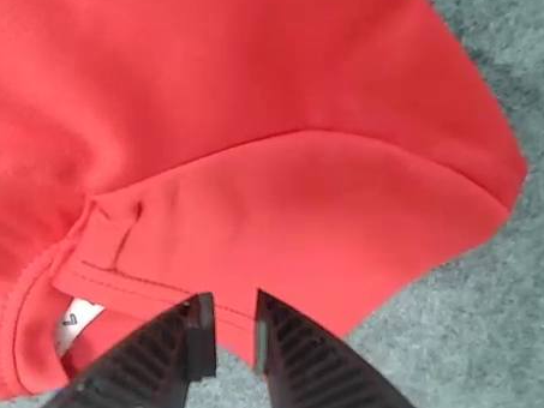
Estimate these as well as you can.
direct distance the surface at 380,274–the surface at 411,45 ... 7.3 centimetres
straight-line distance the surface at 332,229 to the surface at 317,358 ... 6.9 centimetres
3D dist the surface at 432,347 to the surface at 91,135 ... 14.8 centimetres
the surface at 332,229 z distance from camera ... 16.7 centimetres
the surface at 411,45 distance from viewpoint ... 14.5 centimetres
